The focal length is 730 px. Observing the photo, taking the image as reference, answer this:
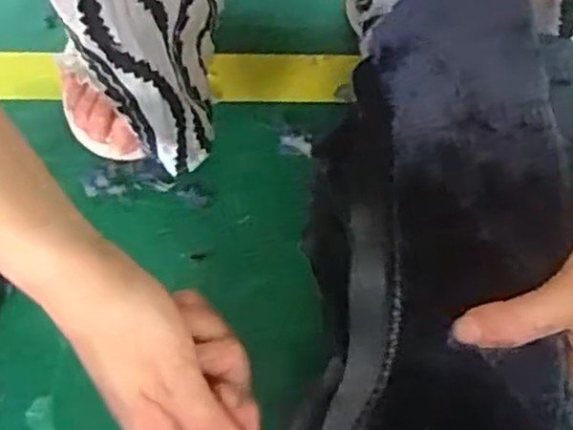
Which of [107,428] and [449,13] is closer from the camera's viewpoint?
[449,13]

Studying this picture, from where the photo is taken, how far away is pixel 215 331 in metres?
0.347

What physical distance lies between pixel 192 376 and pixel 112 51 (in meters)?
0.150

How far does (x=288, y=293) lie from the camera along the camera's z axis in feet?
1.694

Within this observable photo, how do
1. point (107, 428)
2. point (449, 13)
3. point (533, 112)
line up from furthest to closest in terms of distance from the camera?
point (107, 428), point (449, 13), point (533, 112)

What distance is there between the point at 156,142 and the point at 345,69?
21.0 centimetres

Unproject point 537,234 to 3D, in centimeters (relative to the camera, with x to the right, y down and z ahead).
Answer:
(10.9, 0.8, 32.0)

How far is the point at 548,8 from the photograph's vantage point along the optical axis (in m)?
0.375

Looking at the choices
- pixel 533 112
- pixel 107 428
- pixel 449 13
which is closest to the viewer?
pixel 533 112

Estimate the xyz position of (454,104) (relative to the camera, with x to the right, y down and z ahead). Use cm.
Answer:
(8.0, -5.3, 34.9)

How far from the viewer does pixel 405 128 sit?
13.91 inches

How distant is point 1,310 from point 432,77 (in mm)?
312

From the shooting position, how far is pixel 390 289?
33.5cm

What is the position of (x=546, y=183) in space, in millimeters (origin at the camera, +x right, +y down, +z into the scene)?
(115, -14, 325)

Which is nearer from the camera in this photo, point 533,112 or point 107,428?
point 533,112

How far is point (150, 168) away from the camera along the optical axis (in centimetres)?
53.6

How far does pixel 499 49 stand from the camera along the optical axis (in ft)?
1.161

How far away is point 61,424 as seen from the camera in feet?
1.504

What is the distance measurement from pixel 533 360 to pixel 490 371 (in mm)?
18

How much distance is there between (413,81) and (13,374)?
308 millimetres

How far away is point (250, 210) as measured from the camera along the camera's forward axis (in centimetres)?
53.1

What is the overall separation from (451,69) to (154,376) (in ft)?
0.659
